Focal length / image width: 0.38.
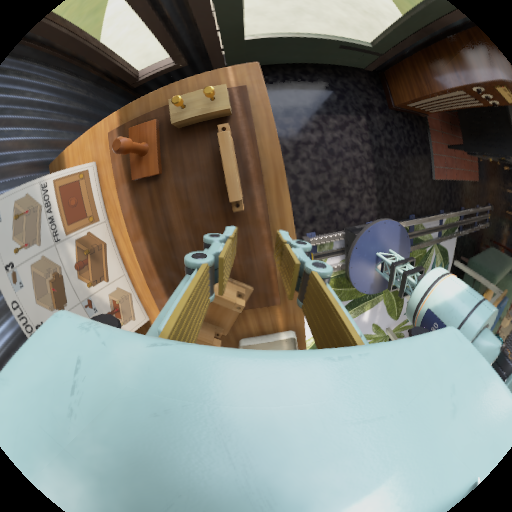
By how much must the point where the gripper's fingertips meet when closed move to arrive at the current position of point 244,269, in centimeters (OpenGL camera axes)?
(-2.4, -3.5, -18.9)

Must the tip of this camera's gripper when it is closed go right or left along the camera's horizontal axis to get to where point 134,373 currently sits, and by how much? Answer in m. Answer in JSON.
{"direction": "left", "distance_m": 0.019}

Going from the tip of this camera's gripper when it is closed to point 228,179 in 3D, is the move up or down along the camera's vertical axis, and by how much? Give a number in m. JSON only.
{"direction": "up", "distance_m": 0.105}

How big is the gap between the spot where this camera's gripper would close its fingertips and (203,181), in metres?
0.198

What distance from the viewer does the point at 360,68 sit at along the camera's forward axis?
0.720m

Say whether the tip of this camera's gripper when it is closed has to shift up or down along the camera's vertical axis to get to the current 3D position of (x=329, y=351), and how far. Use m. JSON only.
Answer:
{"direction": "down", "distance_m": 0.026}

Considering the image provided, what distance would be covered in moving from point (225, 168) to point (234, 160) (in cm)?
1.9

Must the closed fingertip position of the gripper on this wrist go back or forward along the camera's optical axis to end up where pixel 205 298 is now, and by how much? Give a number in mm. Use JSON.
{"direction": "back", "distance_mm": 86}

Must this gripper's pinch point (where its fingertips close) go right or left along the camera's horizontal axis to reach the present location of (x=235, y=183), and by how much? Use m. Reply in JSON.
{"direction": "left", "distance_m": 0.030}

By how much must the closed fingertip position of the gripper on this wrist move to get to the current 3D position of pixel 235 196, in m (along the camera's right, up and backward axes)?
(-0.031, 0.081, -0.075)

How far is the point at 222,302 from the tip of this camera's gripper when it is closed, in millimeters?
174

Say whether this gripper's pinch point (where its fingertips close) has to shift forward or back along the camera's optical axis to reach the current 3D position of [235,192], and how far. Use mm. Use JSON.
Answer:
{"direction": "forward", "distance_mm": 73}

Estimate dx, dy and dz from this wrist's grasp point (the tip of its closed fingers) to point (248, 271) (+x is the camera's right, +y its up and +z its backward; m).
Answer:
(-0.016, -0.039, -0.191)

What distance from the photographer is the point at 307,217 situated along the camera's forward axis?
3.757ft

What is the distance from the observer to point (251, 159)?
12.09 inches

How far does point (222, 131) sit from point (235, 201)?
117mm

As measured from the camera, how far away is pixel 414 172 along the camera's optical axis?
1.008 m

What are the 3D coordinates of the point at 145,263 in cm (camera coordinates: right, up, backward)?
(-24.4, -1.7, -37.7)

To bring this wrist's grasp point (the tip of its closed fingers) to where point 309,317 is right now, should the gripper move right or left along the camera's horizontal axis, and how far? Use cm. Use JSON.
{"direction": "right", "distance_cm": 3.4}
